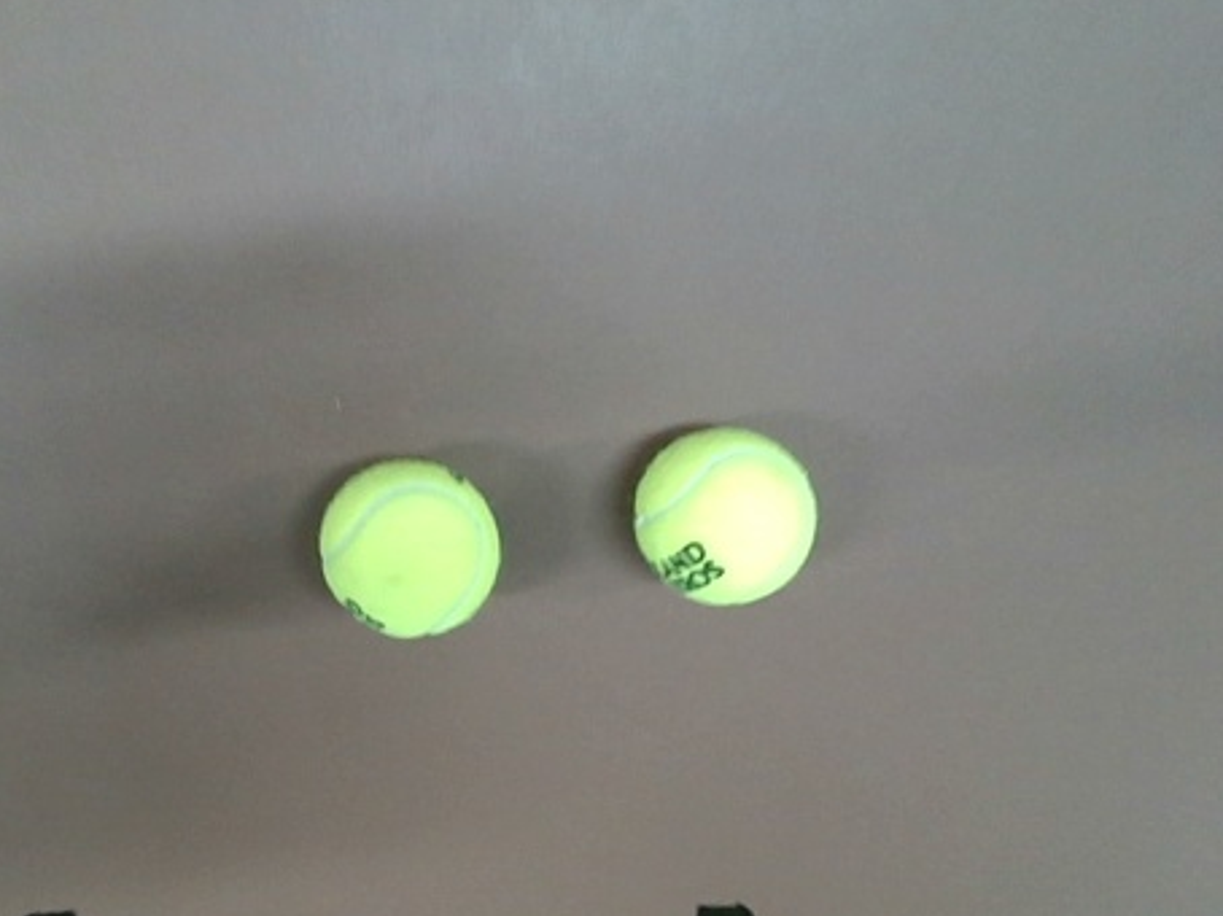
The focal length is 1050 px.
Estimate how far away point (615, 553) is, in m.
0.437
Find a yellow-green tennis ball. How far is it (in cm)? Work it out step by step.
Location: (408, 529)
Edge pixels: (321, 549), (499, 549)
Apparent span = 499 - 321 = 178 px
Actual span ≈ 6.5 cm
Depth = focal length × actual span / apparent span = 1050 × 6.5 / 178 = 38.3 cm
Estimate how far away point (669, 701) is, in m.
0.463
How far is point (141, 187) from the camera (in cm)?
37.9
